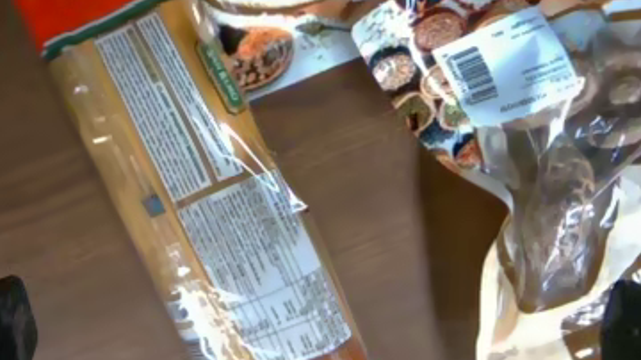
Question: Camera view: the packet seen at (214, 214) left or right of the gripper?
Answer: left

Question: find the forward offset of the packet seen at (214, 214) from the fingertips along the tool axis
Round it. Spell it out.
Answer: thirteen centimetres

